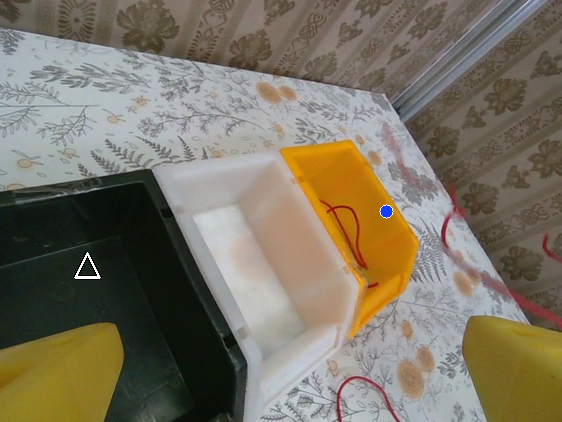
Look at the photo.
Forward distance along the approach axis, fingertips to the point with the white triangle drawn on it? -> The gripper's remaining advance to be level with the point with the white triangle drawn on it is 5.3 in.
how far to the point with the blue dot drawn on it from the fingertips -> Measured from the fingertips, the point with the blue dot drawn on it is 11.9 in away.
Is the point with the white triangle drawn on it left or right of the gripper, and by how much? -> The horizontal offset in the image from the tool tip to the point with the white triangle drawn on it is 5.7 in to the left.
